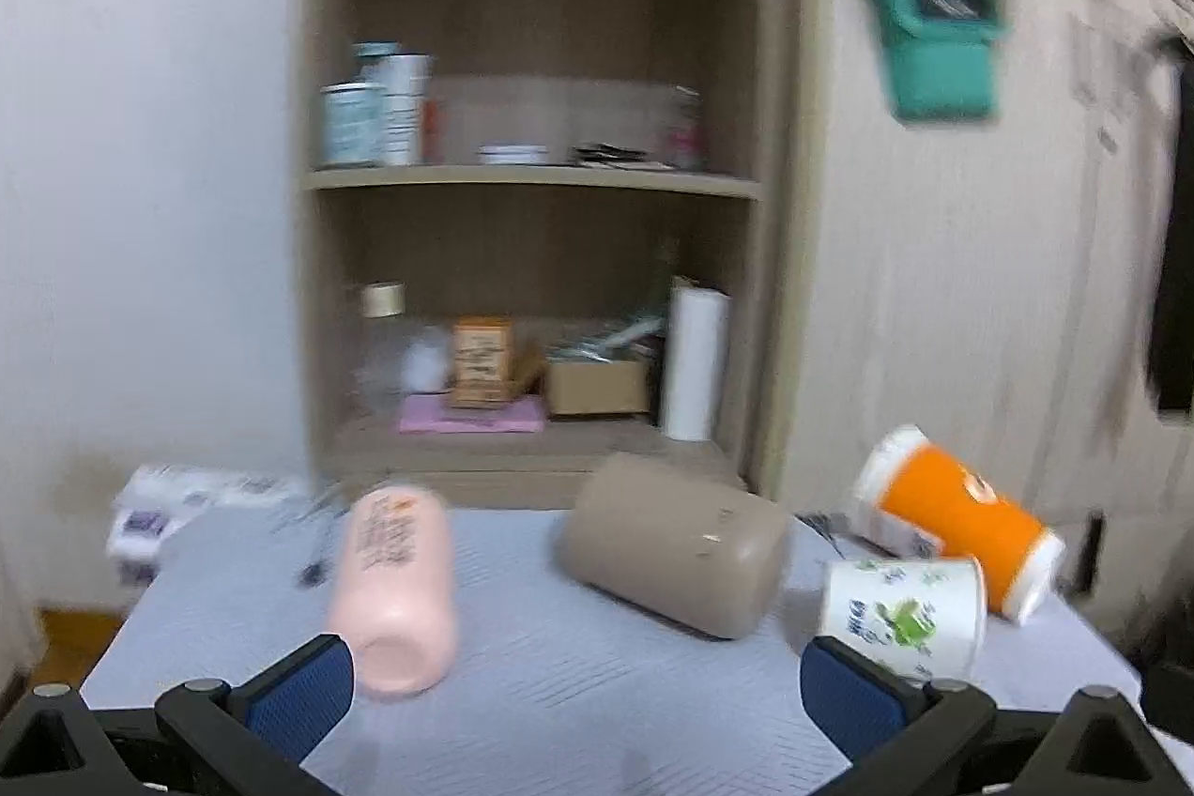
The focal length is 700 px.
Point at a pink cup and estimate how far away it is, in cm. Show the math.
Pixel: (397, 594)
Edge pixels: (332, 595), (454, 588)
Span in the image = √((454 − 332)² + (595 − 588)²) = 122 px
Real span ≈ 5.5 cm
Distance from the camera = focal length × real span / span in the image = 700 × 5.5 / 122 = 31.6 cm
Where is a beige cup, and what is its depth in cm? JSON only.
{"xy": [674, 557], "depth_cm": 33.7}
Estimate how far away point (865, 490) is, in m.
0.426
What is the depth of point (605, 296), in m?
0.963
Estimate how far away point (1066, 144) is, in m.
0.585
